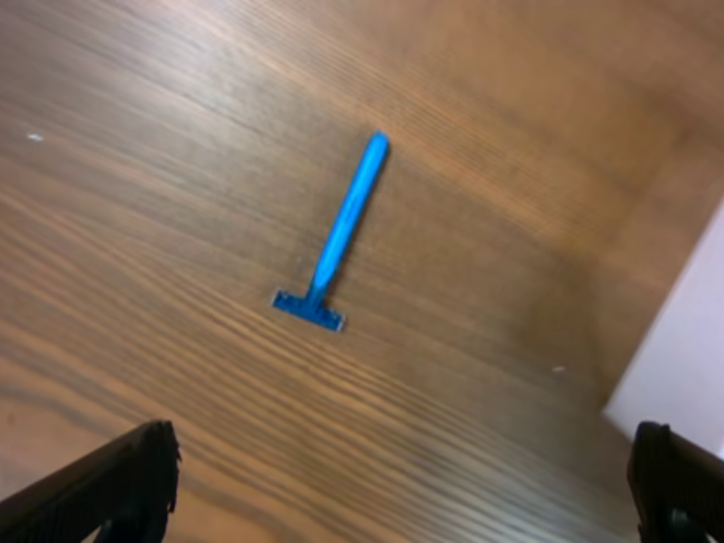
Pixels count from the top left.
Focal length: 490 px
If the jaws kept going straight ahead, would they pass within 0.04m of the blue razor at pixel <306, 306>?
No
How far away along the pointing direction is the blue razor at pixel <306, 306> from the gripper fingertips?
6.8in
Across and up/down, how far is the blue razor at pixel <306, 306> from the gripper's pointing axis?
2.2in left, 2.7in down
